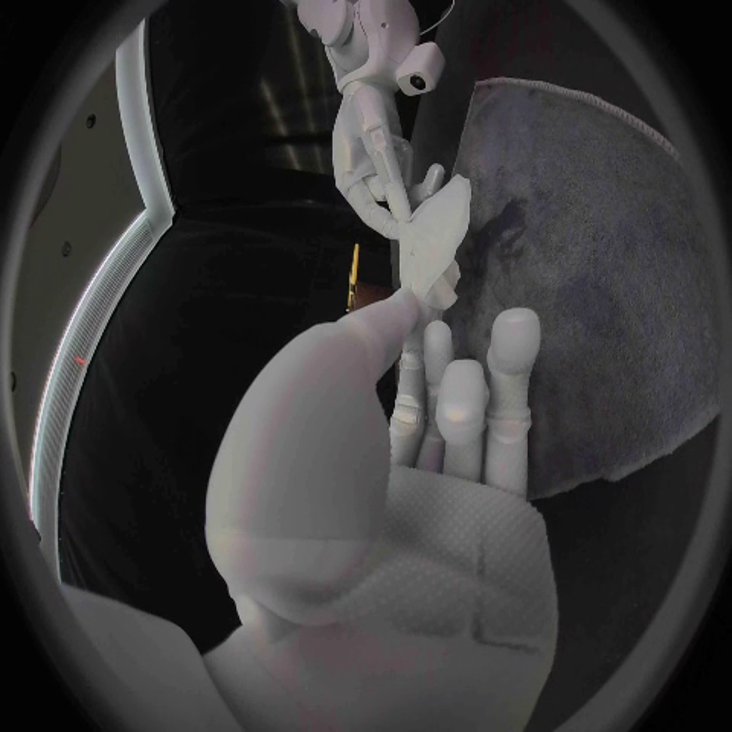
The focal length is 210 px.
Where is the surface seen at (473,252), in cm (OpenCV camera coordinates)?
(10.3, -9.0, 17.6)

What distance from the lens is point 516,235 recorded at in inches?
4.78

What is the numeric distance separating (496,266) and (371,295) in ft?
0.772

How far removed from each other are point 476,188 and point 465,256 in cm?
6.3

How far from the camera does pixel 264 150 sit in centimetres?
73.3

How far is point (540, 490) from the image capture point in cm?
8.9

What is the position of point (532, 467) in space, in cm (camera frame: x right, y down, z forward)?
(10.2, 5.0, 9.8)

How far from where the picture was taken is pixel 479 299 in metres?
0.167

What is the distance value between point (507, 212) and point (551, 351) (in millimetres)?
100

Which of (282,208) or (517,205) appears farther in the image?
(282,208)

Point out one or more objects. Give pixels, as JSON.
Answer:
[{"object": "mask", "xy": [427, 246]}, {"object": "mat", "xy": [610, 275]}]

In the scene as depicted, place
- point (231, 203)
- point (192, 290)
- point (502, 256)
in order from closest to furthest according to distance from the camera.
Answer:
point (502, 256) → point (192, 290) → point (231, 203)

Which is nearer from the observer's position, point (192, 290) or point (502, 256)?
point (502, 256)

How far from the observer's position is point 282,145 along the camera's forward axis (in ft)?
2.373

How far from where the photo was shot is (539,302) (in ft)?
0.341

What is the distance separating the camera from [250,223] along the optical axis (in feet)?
3.063

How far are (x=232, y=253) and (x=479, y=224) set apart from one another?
110.6 cm

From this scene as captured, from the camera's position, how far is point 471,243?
0.178 meters
